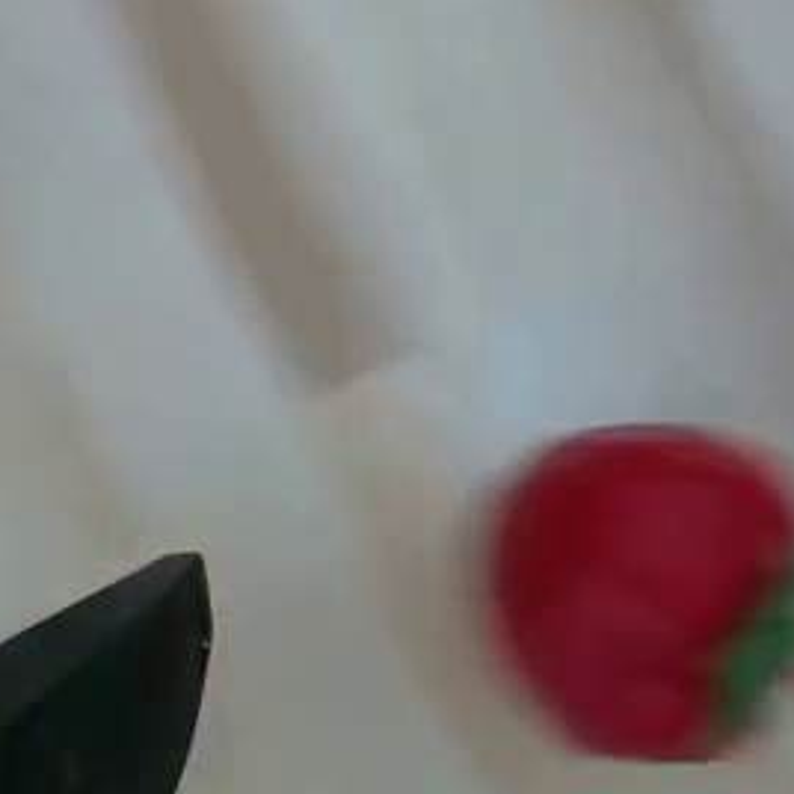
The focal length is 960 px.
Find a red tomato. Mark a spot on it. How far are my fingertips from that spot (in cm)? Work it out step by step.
Where the fingertips would meet: pixel (526, 602), depth ≈ 10.9 cm
Red tomato: pixel (650, 546), depth ≈ 16.5 cm
Forward = object depth - fingertip depth = 16.5 - 10.9 = 5.6 cm
Right of the fingertips ≈ 2.7 cm
Down from the fingertips ≈ 0.0 cm
Distance = √(forward² + right² + down²) = √(5.6² + 2.7² + 0.0²) = 6.2 cm
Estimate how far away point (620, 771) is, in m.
0.222
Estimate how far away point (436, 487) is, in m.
0.230
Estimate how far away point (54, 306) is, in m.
0.236
